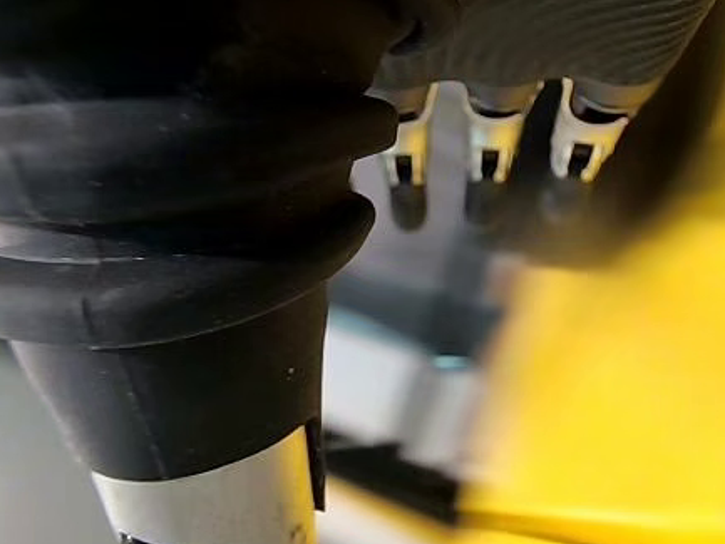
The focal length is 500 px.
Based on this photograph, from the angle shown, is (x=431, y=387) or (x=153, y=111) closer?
(x=153, y=111)

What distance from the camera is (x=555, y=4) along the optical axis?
0.225 ft

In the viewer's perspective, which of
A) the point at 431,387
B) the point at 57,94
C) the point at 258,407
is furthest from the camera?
the point at 431,387

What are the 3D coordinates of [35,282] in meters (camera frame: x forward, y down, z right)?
(0.055, 0.001, -0.033)

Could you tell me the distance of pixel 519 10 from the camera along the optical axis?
0.233ft

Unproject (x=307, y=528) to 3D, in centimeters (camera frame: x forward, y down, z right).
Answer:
(8.4, 4.2, -0.9)

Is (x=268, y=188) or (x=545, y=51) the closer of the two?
(x=268, y=188)

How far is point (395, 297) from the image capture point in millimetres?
163

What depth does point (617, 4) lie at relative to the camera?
6.7 centimetres

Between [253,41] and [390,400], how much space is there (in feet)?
0.55

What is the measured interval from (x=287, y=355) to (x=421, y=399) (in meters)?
0.11

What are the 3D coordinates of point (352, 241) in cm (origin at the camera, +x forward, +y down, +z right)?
(6.5, -0.4, -0.1)

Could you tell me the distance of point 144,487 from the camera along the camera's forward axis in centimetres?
6.8

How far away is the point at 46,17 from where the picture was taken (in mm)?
43

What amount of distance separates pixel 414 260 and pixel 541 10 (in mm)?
91

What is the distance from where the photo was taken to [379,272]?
0.535 ft

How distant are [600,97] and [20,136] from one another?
0.10 metres

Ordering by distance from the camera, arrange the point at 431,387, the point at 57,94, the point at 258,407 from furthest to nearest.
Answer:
the point at 431,387 > the point at 258,407 > the point at 57,94

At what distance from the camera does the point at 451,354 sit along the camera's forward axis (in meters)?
0.15

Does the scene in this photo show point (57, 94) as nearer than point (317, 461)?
Yes

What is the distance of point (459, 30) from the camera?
0.246 feet

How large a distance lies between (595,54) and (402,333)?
0.362 feet

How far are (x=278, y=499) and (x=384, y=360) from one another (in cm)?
11.2
